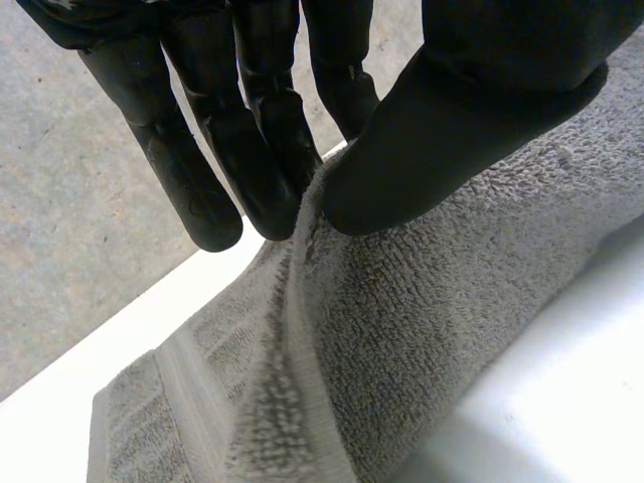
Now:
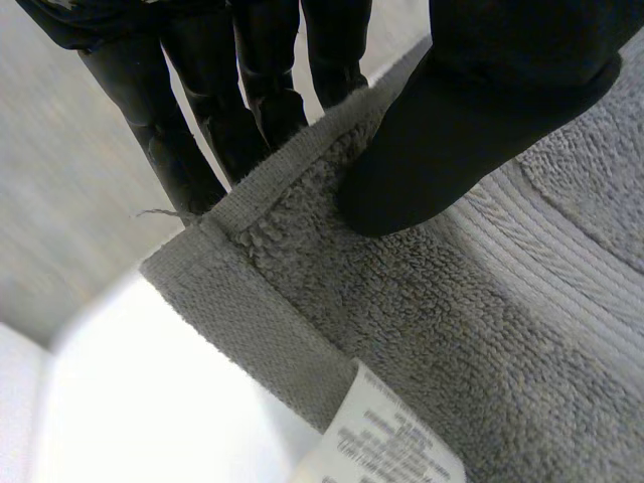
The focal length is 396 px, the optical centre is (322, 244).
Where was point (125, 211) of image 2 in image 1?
[17, 307]
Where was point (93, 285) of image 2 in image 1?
out of view
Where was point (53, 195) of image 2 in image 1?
out of view
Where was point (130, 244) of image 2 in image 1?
[21, 340]
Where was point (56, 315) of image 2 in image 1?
out of view
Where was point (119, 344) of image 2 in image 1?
out of view
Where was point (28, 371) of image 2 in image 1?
out of view
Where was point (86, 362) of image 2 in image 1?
out of view
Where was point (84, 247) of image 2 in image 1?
out of view
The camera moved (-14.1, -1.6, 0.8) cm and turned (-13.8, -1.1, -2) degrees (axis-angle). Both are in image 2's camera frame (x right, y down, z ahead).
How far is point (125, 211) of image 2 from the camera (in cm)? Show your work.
Same point in image 1: (17, 307)
Lens distortion: small
Without the rotation = (17, 307) rotated by (13.8, 1.1, 2) degrees = (30, 200)
Disparity in x = 30 - 125 = -95 px
Pixels from centre = 30 - 322 = -292 px
Depth = (focal length * move right - pixels from centre * move ahead) / disparity = (396 * (-14.1) - (-292) * 0.8) / (-95) = (-5583.6 - (-233.6)) / (-95) = -5350 / (-95) = 56.3 cm
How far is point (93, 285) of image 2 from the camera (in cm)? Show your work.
Same point in image 1: out of view, so can't triangulate
Depth: about 56.7 cm
